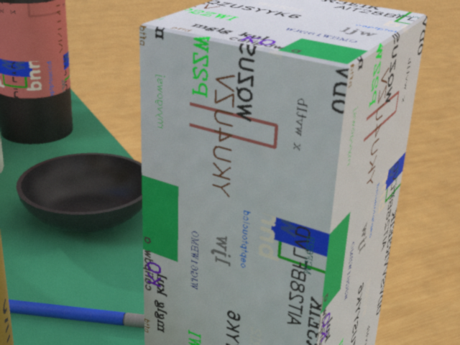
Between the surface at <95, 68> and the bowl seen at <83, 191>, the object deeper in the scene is the surface at <95, 68>.
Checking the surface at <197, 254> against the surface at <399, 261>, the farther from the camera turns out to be the surface at <399, 261>.
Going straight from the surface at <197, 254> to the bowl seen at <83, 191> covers 11.6 inches.
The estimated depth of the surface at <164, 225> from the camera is 9.0 inches.
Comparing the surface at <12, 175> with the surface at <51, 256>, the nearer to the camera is the surface at <51, 256>.
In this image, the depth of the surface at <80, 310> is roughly 15.1 inches.
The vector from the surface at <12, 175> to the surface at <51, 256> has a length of 4.8 inches.
